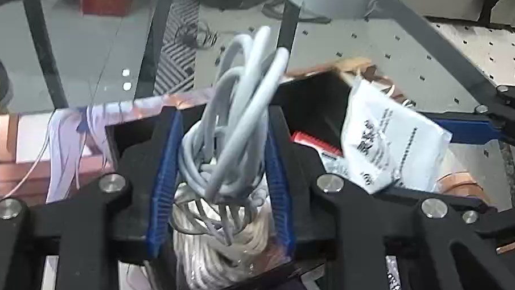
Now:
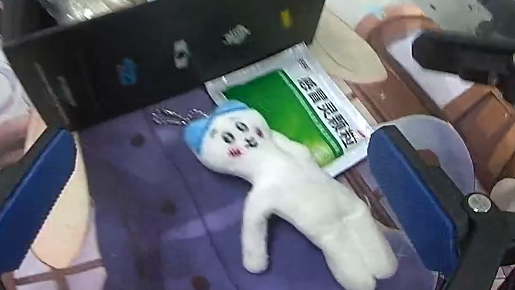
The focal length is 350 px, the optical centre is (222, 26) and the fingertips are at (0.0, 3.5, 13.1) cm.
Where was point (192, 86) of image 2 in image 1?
[291, 280]
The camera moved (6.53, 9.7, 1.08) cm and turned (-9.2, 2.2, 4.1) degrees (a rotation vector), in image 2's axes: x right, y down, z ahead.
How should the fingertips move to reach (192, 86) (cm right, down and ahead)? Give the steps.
In image 1: (291, 280)
Lens distortion: too large to triangulate
Depth: about 19.6 cm
Right of the camera = (x - centre x) * depth / focal length = (192 - 222) * 19.6 / 350 = -1.7 cm
Down from the camera = (y - centre y) * depth / focal length = (86 - 26) * 19.6 / 350 = 3.4 cm
Offset = (right, down, depth) - fingertips = (-1.7, 3.4, 19.6) - (0.0, 3.5, 13.1) = (-1.7, -0.1, 6.5) cm
Between the fingers? no
